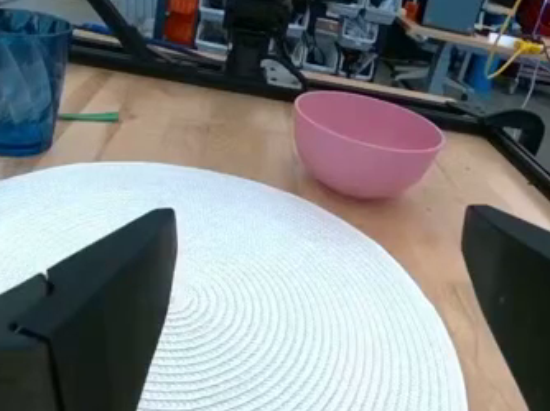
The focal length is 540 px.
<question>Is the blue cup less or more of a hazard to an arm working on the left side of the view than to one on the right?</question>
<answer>More.</answer>
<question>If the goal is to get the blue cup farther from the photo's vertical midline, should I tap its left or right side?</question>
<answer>Right.</answer>
